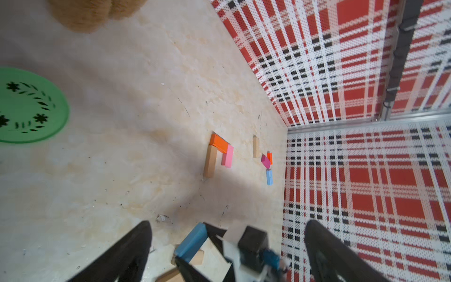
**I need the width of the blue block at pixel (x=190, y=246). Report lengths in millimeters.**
28 millimeters

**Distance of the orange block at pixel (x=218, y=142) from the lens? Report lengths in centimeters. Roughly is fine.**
43 centimeters

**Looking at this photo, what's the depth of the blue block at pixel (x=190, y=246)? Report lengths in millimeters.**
246 millimeters

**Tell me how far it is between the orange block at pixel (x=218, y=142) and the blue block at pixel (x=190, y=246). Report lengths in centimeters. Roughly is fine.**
24 centimeters

